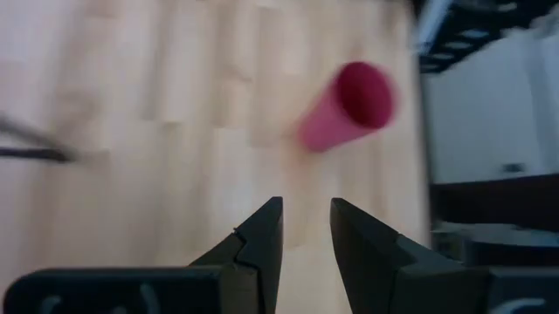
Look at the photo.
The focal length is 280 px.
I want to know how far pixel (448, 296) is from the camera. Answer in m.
0.042 m
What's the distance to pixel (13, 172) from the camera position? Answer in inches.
12.7 in
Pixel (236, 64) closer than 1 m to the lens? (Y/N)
Y
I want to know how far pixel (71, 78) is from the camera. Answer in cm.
35.6 cm
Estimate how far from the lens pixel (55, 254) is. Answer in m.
0.317 m
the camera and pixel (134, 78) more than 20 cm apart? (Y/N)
Y
